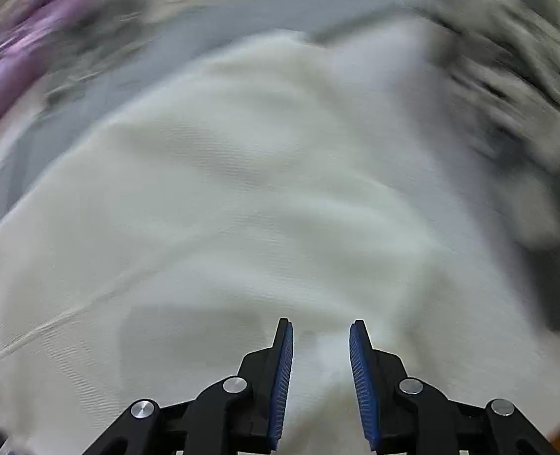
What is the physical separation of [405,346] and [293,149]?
184mm

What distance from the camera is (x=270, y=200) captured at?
0.812ft

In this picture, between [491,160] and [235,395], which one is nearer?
[235,395]

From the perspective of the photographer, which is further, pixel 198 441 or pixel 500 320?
pixel 500 320

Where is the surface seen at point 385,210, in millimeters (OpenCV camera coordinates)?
(82, -14, 226)

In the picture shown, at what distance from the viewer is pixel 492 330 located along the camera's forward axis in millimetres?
181

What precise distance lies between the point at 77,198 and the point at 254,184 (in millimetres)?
197

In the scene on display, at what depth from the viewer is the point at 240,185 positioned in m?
0.255

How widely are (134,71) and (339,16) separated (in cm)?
28.2

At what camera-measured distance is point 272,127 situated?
0.267 metres

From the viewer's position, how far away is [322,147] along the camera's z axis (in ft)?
0.829

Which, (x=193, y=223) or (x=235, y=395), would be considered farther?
(x=193, y=223)

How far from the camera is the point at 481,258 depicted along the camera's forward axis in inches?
7.78

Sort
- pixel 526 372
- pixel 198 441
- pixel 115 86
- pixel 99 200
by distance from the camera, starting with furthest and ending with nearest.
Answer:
pixel 115 86 → pixel 99 200 → pixel 526 372 → pixel 198 441

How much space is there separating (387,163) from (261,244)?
123mm

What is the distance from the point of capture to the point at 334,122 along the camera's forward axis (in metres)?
0.258

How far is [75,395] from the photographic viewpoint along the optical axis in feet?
0.675

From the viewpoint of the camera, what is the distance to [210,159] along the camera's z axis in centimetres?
26.6

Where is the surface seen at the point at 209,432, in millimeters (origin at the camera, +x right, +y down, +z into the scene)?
(-19, 48, 60)

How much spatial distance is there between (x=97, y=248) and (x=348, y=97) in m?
0.275

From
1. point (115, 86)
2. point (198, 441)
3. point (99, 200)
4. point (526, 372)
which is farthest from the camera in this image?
point (115, 86)

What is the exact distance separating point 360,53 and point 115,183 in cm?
28.4

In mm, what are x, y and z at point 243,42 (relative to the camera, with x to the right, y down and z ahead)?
(-50, -226, 319)
